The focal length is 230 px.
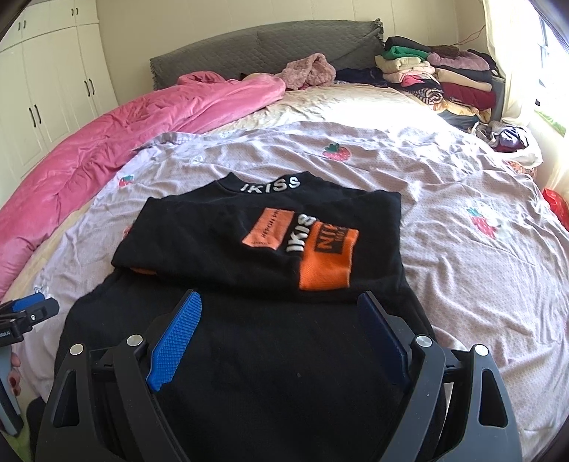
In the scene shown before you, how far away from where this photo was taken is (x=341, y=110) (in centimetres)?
74.4

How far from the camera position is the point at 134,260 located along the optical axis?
243mm

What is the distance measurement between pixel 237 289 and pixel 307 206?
14.4 centimetres

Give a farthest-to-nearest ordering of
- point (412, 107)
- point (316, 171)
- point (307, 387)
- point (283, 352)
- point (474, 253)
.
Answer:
point (412, 107) > point (316, 171) > point (474, 253) > point (283, 352) > point (307, 387)

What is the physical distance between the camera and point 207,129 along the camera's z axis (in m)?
0.778

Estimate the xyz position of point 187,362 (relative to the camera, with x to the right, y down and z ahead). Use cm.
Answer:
(-8.3, 11.3, 15.9)

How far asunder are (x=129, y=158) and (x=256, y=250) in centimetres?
71.7

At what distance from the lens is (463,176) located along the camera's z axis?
1.080 feet

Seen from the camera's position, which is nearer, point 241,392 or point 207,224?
point 241,392

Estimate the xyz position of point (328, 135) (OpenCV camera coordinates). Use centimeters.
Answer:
(11.0, -23.8, 52.3)

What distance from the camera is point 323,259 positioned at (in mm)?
229

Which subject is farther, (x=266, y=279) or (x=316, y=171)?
(x=316, y=171)

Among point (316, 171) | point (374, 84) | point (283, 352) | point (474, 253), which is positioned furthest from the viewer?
point (374, 84)

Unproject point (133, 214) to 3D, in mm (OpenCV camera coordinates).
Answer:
(-294, -34, 372)

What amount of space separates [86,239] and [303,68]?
5.217ft

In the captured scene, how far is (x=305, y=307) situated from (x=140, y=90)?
2.762 meters

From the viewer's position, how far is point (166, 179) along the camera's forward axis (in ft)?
1.468

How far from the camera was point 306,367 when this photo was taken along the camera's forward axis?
0.155m

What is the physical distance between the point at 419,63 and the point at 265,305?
1781 mm

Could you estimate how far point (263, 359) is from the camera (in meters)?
0.163

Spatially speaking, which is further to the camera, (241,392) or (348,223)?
(348,223)

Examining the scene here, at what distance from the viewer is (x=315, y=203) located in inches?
12.02

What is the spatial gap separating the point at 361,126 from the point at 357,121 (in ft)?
0.175
